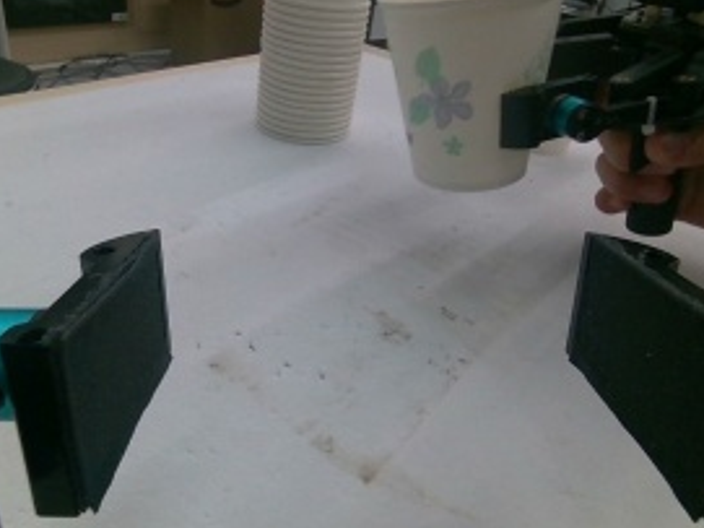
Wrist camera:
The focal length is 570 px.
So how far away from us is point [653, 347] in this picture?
8.6 cm
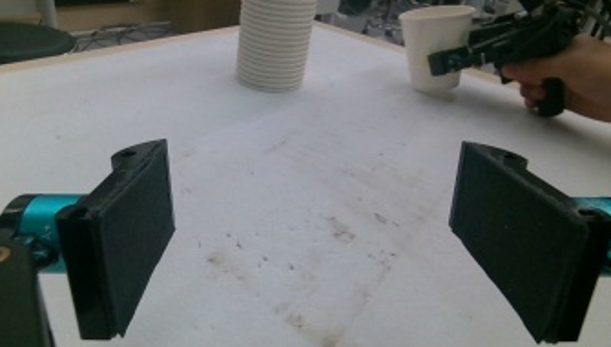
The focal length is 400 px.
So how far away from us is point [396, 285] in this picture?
20.9 cm
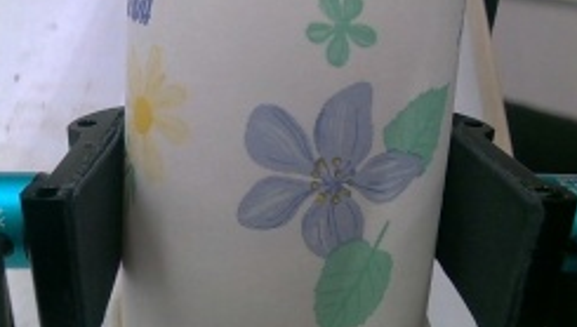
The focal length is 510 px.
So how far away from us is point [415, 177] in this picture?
7.8 cm
